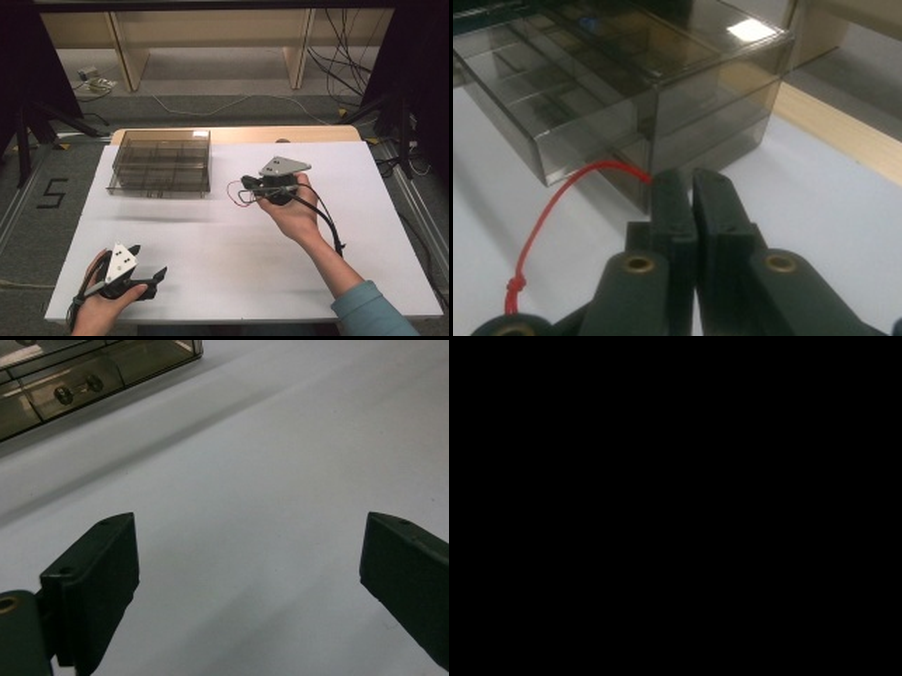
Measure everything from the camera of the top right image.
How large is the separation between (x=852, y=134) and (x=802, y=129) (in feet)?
0.171

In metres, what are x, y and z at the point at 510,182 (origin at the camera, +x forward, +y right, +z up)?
(0.285, -0.126, -0.011)

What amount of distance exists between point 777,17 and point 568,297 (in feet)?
7.277

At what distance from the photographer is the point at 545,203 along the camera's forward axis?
27.6 centimetres

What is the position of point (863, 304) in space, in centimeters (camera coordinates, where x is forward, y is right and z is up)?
(24.7, 11.5, -8.5)

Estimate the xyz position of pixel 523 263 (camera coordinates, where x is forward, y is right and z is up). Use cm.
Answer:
(23.8, -9.8, -6.1)

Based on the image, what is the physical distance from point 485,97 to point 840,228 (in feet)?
0.832

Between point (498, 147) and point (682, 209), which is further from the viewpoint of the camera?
point (498, 147)

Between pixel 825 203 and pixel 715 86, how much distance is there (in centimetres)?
13.5

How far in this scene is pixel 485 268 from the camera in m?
0.232

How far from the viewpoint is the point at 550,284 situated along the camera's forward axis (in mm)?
231

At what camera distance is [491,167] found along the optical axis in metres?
0.295

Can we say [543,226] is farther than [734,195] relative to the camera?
Yes

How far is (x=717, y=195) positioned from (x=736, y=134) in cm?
21.7

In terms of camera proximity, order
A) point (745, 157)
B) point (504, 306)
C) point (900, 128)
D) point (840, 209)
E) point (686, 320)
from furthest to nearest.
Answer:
1. point (900, 128)
2. point (745, 157)
3. point (840, 209)
4. point (504, 306)
5. point (686, 320)

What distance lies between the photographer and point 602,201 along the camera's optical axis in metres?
0.283

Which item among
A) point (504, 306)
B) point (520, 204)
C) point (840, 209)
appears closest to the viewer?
point (504, 306)

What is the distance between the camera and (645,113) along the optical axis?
0.219 m

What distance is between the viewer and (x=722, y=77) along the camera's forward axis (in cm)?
24.4

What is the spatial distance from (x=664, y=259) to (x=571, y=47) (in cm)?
23.0

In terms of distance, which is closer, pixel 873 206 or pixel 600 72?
pixel 600 72

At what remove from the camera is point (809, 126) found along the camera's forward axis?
0.416 m

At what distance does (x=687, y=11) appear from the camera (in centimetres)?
34.4
